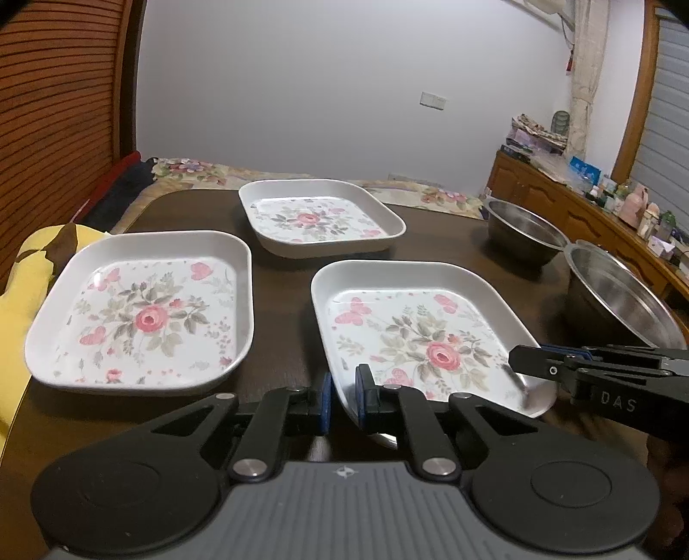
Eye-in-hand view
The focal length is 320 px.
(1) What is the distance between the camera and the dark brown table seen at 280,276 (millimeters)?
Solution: 240
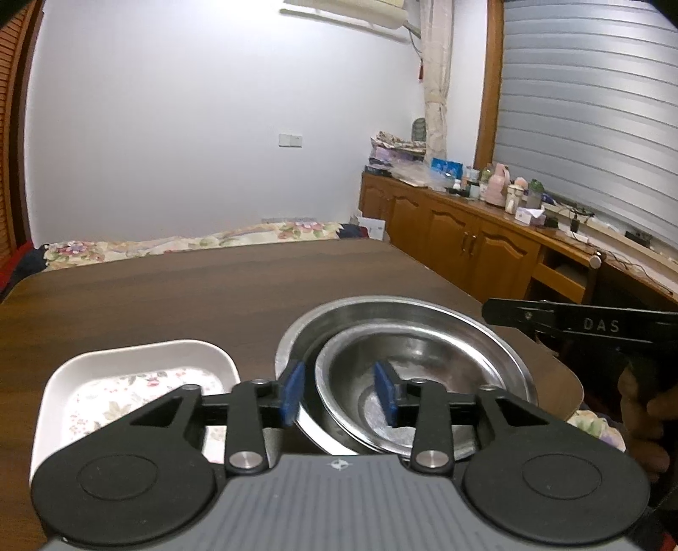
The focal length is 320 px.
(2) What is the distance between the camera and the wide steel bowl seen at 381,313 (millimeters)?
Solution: 233
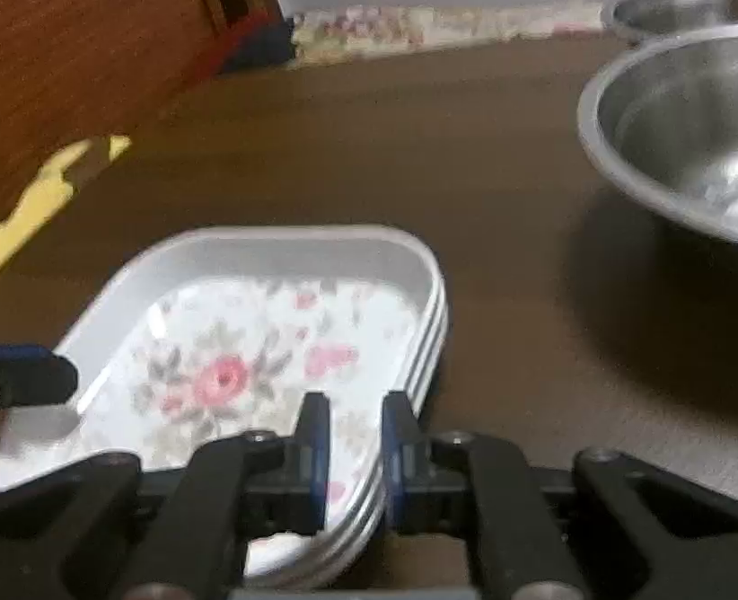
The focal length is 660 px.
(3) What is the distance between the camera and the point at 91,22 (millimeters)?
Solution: 994
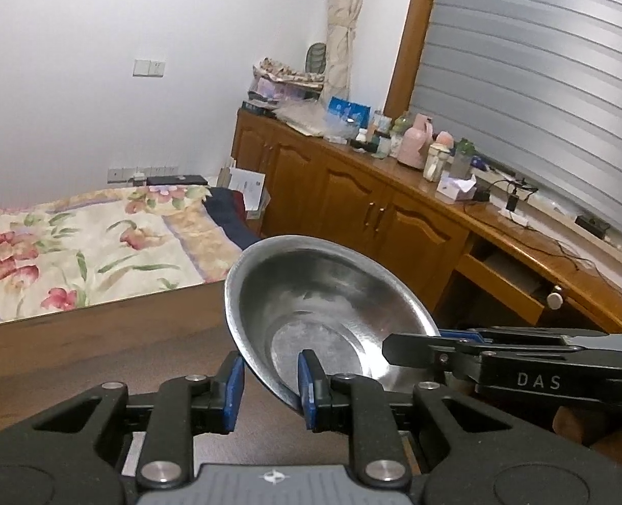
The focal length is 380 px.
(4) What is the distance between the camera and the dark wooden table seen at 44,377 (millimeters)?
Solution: 263
